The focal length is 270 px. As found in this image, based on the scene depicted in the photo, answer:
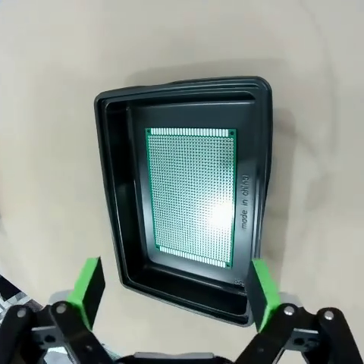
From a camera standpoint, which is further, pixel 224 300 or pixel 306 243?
pixel 224 300

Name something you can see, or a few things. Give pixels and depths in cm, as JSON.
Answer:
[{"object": "tray-held BCB", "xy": [195, 195], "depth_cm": 22.5}]

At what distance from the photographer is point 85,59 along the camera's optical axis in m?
0.24

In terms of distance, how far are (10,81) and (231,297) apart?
39.8 centimetres

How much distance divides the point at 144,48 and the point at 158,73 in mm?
27

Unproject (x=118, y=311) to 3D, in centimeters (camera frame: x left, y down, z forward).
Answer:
(8.7, 17.9, 34.0)

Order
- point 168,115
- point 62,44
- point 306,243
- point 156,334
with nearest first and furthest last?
point 306,243, point 168,115, point 62,44, point 156,334

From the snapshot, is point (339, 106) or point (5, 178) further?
point (5, 178)

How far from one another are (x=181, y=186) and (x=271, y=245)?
90mm

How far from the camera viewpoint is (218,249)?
23.0cm

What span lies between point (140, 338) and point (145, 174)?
24.8cm

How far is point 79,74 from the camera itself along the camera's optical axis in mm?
252

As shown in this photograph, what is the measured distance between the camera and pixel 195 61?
0.19 metres

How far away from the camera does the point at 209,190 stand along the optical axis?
0.22 meters

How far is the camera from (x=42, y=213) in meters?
0.36

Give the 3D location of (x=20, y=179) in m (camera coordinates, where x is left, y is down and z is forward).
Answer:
(0.249, -0.005, 0.368)

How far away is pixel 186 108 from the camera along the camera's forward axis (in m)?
0.21

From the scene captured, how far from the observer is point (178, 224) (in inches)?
9.55
